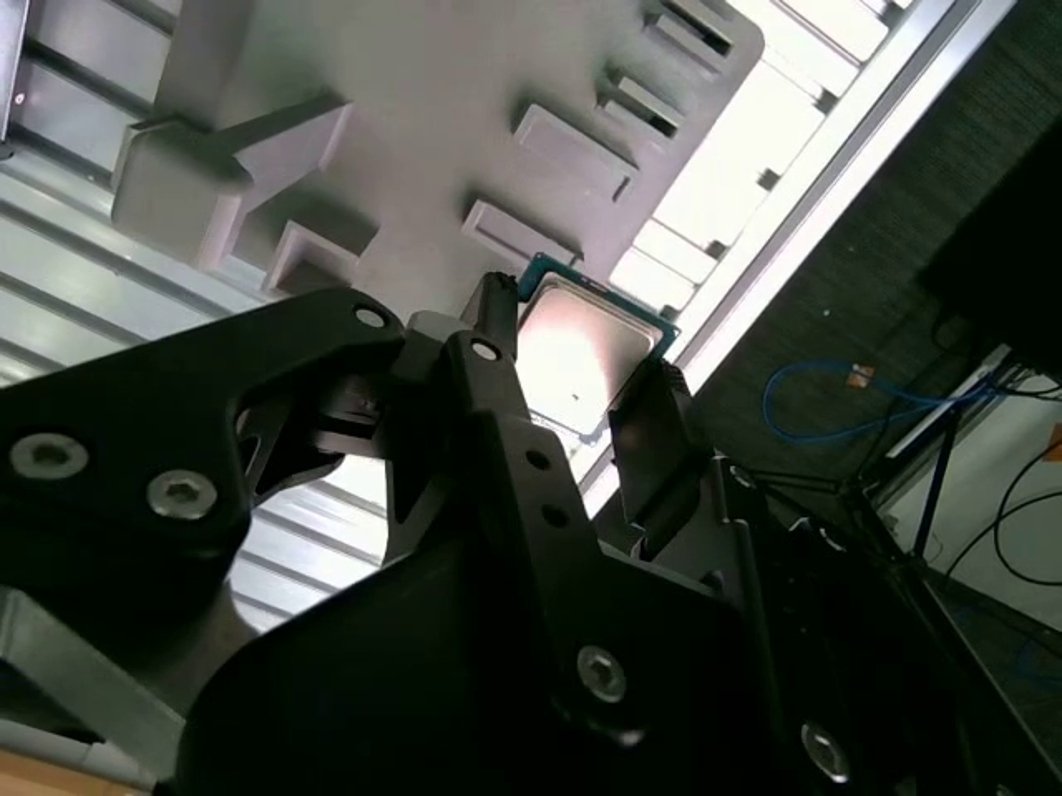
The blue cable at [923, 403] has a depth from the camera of 132.6 cm.
